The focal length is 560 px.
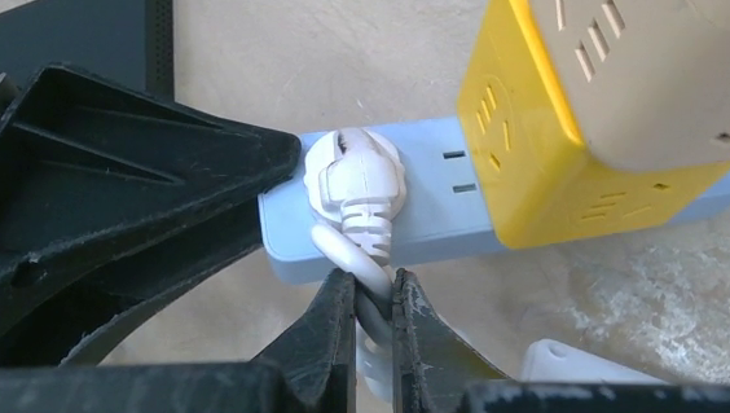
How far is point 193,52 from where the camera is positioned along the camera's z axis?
342mm

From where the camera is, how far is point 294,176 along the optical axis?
0.18 meters

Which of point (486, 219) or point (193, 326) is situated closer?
point (486, 219)

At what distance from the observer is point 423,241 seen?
17.1cm

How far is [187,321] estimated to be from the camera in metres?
0.31

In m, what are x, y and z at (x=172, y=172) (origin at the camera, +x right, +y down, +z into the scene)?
(-0.057, -0.010, 0.169)

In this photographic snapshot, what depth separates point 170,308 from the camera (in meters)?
0.32

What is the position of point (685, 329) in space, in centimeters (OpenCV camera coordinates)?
(13.1, 5.0, 22.5)

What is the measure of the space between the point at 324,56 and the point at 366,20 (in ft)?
0.10

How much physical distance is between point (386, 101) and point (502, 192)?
14.3 centimetres

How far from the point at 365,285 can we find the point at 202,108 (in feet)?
0.77

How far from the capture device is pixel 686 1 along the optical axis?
0.266 feet

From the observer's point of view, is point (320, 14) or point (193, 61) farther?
point (193, 61)

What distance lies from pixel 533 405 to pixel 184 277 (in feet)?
0.55

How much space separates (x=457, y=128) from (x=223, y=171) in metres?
0.07

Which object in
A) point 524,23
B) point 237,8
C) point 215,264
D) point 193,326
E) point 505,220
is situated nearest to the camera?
point 524,23

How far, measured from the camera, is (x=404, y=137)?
0.18 m

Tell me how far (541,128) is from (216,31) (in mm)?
261

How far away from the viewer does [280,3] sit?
1.067 ft

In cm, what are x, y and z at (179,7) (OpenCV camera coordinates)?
(-11.7, -12.6, 35.3)

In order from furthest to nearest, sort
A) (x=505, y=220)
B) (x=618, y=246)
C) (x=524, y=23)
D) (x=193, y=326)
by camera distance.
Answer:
(x=193, y=326), (x=618, y=246), (x=505, y=220), (x=524, y=23)

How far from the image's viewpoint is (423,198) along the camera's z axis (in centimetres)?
17.3

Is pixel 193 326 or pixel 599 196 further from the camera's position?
pixel 193 326
